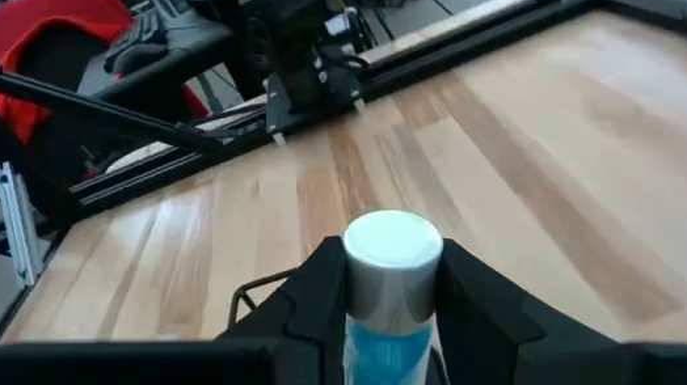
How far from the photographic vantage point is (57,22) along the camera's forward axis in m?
1.29

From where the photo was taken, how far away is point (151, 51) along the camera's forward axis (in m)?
0.88

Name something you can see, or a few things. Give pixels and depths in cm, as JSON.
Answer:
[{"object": "white cap", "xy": [391, 244], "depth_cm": 9.4}]

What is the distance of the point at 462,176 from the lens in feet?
1.17

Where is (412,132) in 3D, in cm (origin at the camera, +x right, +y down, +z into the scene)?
(7.2, -6.2, 44.0)

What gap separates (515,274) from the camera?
0.875ft

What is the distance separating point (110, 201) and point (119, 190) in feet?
0.07

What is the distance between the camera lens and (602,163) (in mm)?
311

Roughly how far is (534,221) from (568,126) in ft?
0.38

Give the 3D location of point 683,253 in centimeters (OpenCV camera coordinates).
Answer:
(19.3, 3.5, 23.7)

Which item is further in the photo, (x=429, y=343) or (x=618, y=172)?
(x=618, y=172)

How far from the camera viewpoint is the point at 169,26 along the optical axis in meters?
1.11

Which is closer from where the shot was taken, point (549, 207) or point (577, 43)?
point (549, 207)

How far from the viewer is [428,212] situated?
1.114ft

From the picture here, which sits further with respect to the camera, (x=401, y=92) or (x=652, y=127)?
(x=401, y=92)

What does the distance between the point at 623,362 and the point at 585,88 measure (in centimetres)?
41.9

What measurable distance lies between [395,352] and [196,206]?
0.43 metres

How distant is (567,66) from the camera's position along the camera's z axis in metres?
0.43
